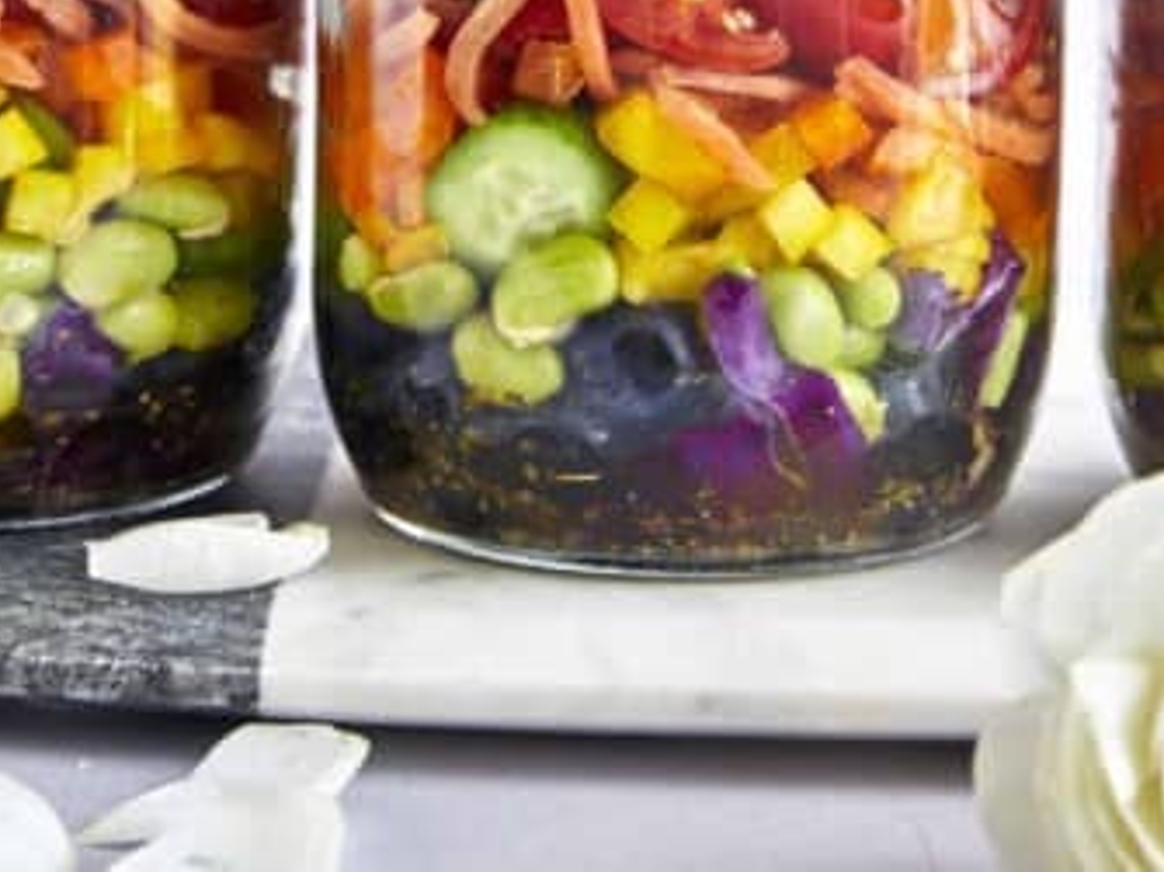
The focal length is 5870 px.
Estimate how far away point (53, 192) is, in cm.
75.4
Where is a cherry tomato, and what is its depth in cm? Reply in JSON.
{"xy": [682, 5], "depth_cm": 73.0}
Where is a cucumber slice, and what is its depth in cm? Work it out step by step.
Position in the image: (522, 185)
Endpoints: (432, 217), (606, 154)
Size in pixels = sqrt((606 - 432)^2 + (217 - 154)^2) = 185 px
Actual size: about 2.3 cm
Depth = focal length * actual size / size in pixels = 5870 * 2.3 / 185 = 73.0 cm
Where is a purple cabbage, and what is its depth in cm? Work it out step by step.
Position in the image: (766, 401)
Endpoints: (714, 283), (811, 477)
Size in pixels = sqrt((811 - 714)^2 + (477 - 283)^2) = 217 px
Actual size: about 2.7 cm
Depth = focal length * actual size / size in pixels = 5870 * 2.7 / 217 = 73.0 cm
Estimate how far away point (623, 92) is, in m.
0.734
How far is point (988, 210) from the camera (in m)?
0.757
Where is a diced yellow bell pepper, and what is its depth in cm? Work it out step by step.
Position in the image: (658, 147)
Endpoints: (606, 109), (717, 189)
Size in pixels = sqrt((717 - 606)^2 + (189 - 109)^2) = 137 px
Actual size: about 1.7 cm
Depth = focal length * actual size / size in pixels = 5870 * 1.7 / 137 = 72.8 cm
